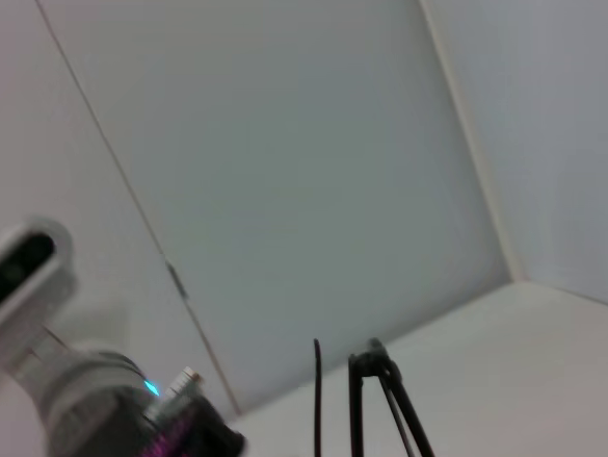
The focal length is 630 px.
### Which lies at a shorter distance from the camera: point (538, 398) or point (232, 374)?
I'd say point (538, 398).

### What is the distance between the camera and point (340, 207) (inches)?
28.2 inches, roughly.

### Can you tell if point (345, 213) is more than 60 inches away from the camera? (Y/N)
N.

